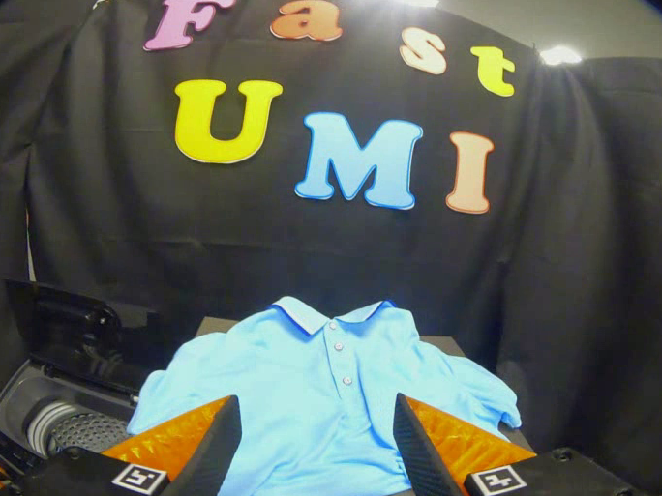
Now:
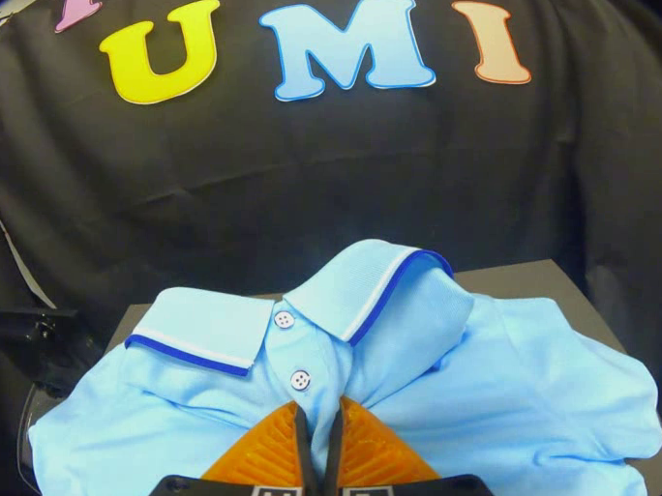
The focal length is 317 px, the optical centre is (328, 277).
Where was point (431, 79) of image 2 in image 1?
[410, 204]
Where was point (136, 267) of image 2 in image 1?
[136, 292]
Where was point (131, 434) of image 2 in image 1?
[229, 378]
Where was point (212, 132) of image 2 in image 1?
[238, 204]
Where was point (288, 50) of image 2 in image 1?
[316, 154]
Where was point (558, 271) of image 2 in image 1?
[451, 343]
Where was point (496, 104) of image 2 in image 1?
[456, 226]
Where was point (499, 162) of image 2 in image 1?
[444, 274]
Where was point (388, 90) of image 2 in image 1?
[377, 207]
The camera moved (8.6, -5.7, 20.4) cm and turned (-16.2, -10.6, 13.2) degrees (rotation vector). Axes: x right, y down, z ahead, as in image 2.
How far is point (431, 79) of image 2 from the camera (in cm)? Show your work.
In image 1: (410, 204)
Lens distortion: too large to triangulate
Depth ≈ 55.1 cm
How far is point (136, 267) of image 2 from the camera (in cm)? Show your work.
In image 1: (136, 292)
Lens distortion: too large to triangulate
Depth ≈ 79.4 cm
